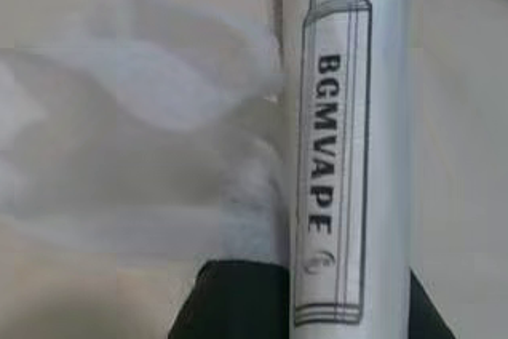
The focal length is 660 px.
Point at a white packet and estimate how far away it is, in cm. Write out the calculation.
Pixel: (350, 29)
Endpoints: (291, 123), (406, 125)
Span in pixels = sqrt((406 - 291)^2 + (125 - 123)^2) = 115 px
Actual span: about 1.3 cm
Distance = focal length * actual span / span in pixels = 660 * 1.3 / 115 = 7.5 cm
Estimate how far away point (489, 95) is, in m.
0.305
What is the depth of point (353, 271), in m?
0.067
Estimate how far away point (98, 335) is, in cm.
20.8
